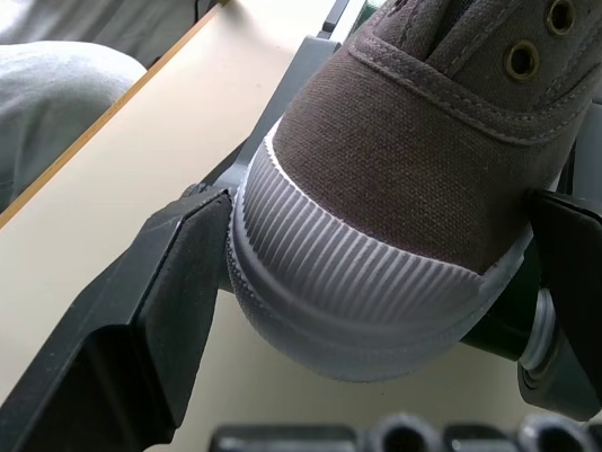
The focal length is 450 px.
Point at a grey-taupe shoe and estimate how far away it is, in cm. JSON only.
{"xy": [380, 231], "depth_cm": 8.5}
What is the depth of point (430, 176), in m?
0.085
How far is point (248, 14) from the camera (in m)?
0.275
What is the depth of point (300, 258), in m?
0.083
